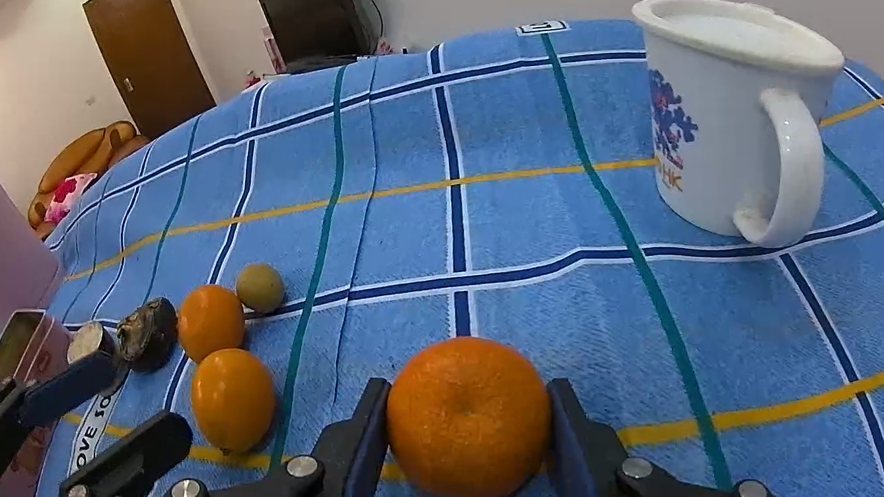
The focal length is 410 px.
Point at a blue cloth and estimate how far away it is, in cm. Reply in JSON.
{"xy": [485, 230], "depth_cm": 19.3}
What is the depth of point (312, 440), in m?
0.136
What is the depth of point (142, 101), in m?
2.759
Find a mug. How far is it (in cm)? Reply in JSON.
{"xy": [742, 80], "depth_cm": 10.5}
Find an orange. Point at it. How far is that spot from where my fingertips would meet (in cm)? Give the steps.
Where the fingertips would meet: at (469, 396), depth ≈ 12.9 cm
Orange: at (470, 402), depth ≈ 9.9 cm
Ahead = object depth − fingertip depth = 9.9 − 12.9 = -3.0 cm
Right of the fingertips ≈ 0.0 cm
Down from the fingertips ≈ -0.7 cm
Straight-line distance = √(ahead² + right² + down²) = √((-3.0)² + 0.0² + (-0.7)²) = 3.1 cm
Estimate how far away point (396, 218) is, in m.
0.214
